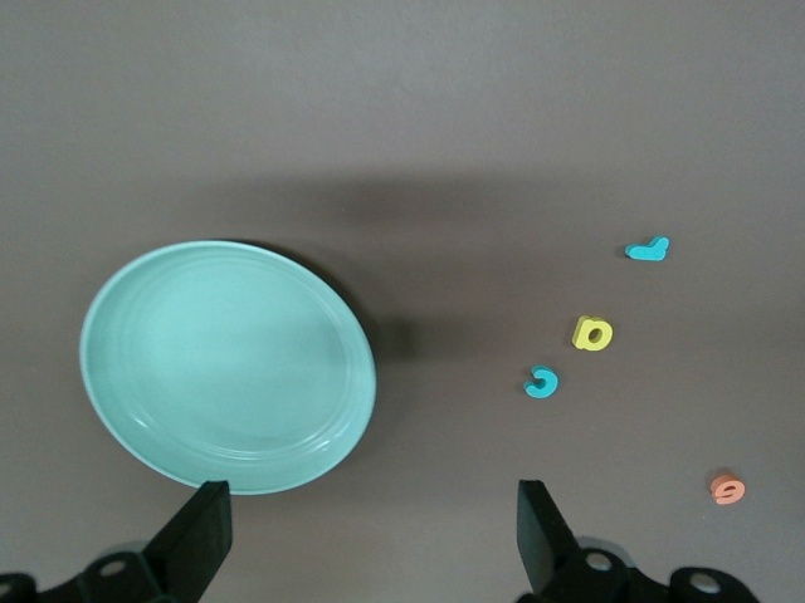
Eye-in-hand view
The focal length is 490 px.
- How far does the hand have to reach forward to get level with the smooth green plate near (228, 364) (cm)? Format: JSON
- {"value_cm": 18.8}
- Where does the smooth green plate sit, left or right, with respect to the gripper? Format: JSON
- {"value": "left"}
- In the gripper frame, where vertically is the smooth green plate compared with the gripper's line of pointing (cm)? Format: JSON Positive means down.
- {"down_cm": -0.4}
